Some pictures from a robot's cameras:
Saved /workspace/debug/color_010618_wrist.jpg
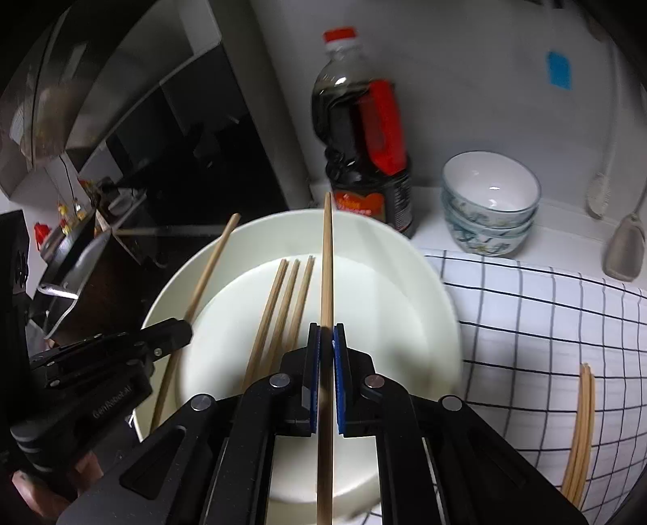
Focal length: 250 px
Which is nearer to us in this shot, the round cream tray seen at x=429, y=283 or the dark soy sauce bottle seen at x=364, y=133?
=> the round cream tray
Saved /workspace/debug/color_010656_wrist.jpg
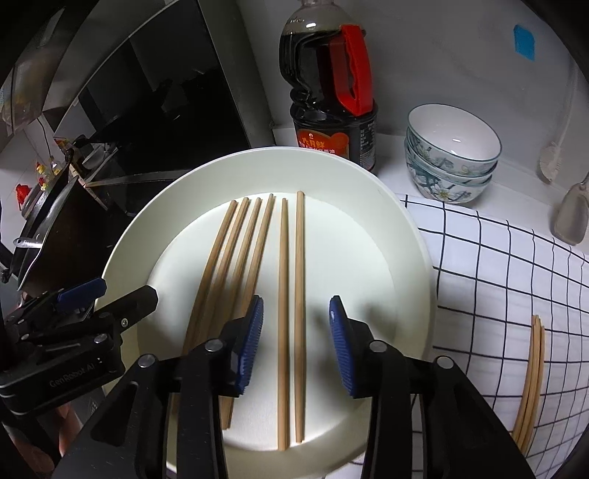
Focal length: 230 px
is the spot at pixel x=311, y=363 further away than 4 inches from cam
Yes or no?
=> yes
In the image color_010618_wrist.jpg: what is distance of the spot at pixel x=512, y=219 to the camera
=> approximately 7.3 inches
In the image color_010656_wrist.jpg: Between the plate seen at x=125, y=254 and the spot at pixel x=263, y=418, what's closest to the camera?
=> the spot at pixel x=263, y=418
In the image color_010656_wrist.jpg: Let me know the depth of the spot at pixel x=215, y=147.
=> approximately 12.2 inches
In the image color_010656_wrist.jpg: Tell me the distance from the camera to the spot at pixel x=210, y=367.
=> approximately 2.6 inches
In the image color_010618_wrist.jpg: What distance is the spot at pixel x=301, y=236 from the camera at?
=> approximately 11.0 inches
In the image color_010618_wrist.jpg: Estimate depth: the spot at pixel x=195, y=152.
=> approximately 12.2 inches
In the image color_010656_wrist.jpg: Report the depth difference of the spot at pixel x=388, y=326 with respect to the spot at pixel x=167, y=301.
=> approximately -1.9 inches
